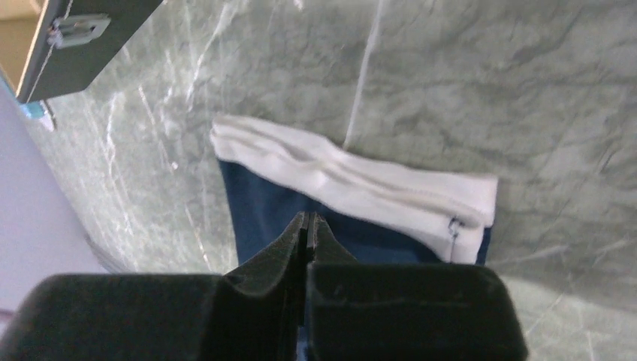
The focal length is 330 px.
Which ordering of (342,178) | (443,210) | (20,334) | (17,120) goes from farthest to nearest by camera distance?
(17,120) → (342,178) → (443,210) → (20,334)

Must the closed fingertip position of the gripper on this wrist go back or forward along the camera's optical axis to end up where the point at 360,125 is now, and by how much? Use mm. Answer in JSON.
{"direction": "back", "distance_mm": 20}

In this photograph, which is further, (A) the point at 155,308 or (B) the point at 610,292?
(B) the point at 610,292

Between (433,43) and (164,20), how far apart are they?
15.3 cm

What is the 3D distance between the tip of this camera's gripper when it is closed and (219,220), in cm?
12.3

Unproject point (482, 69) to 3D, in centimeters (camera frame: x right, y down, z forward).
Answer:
(4.6, -3.2, 9.4)

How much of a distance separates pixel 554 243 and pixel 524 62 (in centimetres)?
5.8

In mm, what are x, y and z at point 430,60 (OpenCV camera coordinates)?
(33, -37, 102)

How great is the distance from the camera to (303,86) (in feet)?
0.46

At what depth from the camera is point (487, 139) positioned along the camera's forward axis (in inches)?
4.02

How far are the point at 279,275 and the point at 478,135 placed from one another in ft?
0.25

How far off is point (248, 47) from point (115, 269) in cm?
65.8

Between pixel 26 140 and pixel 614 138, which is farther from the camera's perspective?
pixel 26 140

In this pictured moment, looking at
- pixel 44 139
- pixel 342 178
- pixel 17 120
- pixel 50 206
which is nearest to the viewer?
pixel 342 178

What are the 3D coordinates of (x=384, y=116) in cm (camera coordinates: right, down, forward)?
(2.2, -2.3, 12.1)

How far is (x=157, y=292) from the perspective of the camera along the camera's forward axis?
33 mm

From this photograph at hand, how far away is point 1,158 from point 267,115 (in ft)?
2.15

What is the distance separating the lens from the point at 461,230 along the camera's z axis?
11.5cm

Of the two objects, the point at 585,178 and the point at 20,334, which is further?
the point at 585,178

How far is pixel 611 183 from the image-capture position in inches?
3.44

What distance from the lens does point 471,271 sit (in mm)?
35

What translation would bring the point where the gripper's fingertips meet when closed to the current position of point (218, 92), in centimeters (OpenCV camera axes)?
(-5.2, -6.6, 2.7)

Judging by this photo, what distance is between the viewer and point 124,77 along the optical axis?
0.24 m

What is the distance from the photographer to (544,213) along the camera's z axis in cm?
10.1

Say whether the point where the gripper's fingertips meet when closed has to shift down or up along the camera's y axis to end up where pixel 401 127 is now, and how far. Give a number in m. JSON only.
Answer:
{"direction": "up", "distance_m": 0.037}

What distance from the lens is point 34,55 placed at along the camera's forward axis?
0.19 meters

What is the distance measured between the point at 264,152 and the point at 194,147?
8.7cm
